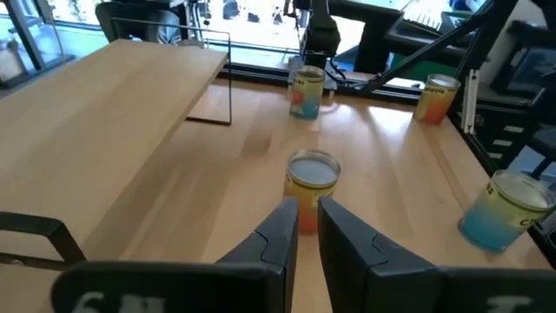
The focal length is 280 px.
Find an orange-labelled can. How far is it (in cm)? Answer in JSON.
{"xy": [443, 85], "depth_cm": 60.0}
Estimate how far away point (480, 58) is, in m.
0.639
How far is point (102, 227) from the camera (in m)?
0.202
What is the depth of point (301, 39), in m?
0.680
